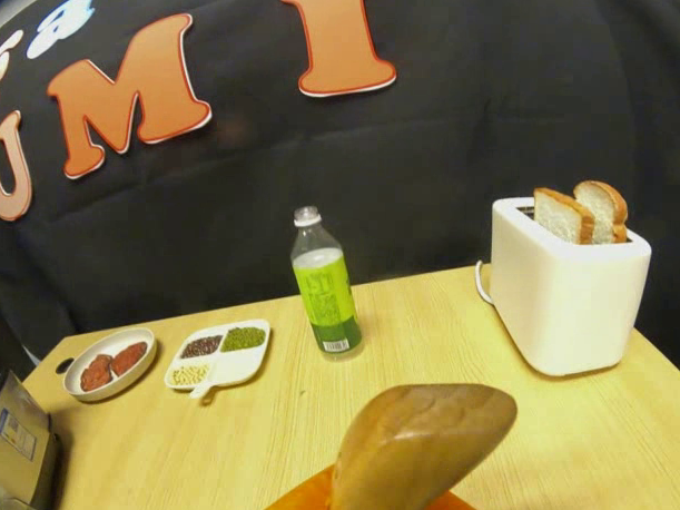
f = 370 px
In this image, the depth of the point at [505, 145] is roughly 21.8 in.
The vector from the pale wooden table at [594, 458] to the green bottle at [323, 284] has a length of 13.3 in.
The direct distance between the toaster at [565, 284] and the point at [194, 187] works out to 23.5 in.
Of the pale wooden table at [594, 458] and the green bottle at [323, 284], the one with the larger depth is the green bottle.
